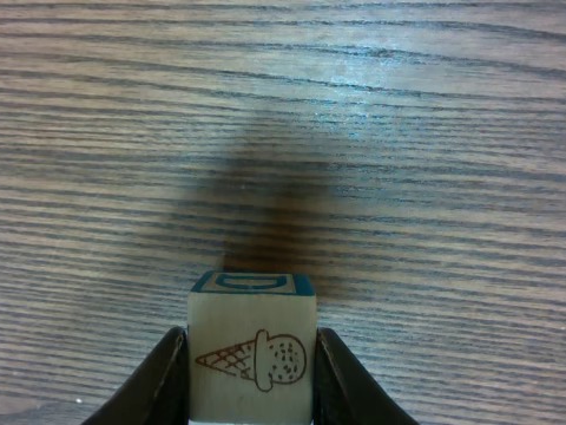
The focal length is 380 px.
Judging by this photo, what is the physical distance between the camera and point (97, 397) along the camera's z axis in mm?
130

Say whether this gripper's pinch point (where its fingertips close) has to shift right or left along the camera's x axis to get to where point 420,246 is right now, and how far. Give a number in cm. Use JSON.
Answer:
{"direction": "right", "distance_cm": 5.1}

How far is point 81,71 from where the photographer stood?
0.117 metres

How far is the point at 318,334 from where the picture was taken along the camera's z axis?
3.49 inches

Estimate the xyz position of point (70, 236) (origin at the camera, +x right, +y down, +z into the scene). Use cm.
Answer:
(-7.2, 0.8, 12.4)

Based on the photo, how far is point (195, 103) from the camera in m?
0.118

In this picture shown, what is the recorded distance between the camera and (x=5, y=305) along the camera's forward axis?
12.7 centimetres

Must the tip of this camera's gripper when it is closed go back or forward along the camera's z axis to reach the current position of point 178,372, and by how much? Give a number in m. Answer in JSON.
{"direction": "back", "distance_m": 0.017}

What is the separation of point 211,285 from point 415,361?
7.5 cm

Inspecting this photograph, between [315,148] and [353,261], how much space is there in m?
0.037

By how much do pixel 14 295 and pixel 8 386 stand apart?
0.035 metres

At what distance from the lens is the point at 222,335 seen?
0.083 m

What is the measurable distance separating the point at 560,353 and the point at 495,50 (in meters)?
0.094

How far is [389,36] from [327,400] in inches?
3.93

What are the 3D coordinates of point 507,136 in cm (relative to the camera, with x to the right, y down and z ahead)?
(6.6, -2.2, 11.8)

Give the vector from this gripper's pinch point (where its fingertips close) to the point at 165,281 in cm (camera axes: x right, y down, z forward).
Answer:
(-3.1, -1.1, 3.0)

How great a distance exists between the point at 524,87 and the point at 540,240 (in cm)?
4.5

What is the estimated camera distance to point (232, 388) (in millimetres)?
82

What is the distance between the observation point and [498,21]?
11.4 cm

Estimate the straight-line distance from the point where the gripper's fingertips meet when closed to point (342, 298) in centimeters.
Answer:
4.1

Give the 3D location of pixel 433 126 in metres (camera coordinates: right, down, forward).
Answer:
(0.044, -0.025, 0.118)

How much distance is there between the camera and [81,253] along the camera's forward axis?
124 mm
